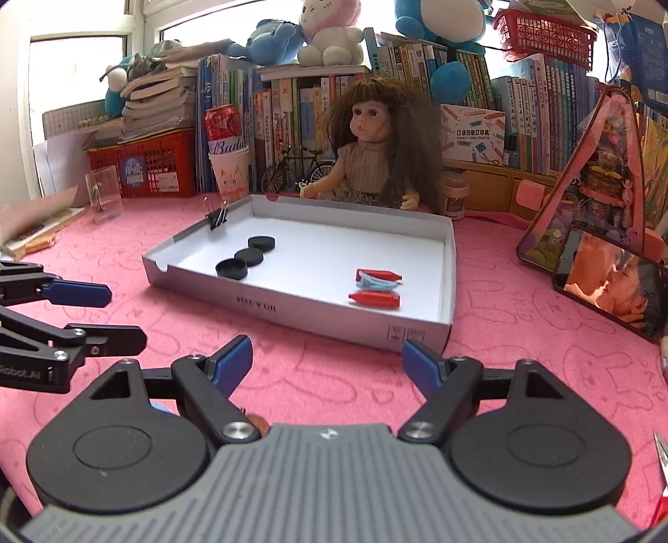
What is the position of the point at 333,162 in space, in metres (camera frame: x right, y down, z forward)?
(0.006, -0.192, 0.558)

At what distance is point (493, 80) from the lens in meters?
0.451

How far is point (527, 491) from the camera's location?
0.033 metres

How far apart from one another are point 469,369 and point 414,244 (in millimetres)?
318

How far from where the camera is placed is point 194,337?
0.775 ft

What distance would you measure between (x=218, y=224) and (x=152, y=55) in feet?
1.958

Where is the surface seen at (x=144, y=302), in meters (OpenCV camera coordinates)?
(-0.189, 0.037, 0.276)

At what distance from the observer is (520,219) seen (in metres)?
0.457

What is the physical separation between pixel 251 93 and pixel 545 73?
1.864 ft

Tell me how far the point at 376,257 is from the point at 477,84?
40.1 cm

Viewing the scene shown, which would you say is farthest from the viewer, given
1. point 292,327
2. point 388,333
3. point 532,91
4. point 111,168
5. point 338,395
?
point 111,168

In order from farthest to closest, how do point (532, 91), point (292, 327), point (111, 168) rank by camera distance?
point (111, 168) → point (532, 91) → point (292, 327)

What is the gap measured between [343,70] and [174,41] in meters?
0.524

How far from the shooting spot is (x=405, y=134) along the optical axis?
398mm

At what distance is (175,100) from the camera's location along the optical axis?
0.518 m

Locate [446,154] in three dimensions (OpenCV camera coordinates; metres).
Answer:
(0.201, -0.192, 0.489)

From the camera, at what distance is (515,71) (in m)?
0.431

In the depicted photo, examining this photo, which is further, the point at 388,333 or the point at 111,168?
the point at 111,168

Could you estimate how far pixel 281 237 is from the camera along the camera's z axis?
406 millimetres

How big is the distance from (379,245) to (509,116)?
35.0 cm

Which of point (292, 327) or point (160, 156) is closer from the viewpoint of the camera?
point (292, 327)

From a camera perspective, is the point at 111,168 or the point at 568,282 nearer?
the point at 568,282

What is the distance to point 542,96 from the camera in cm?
39.7
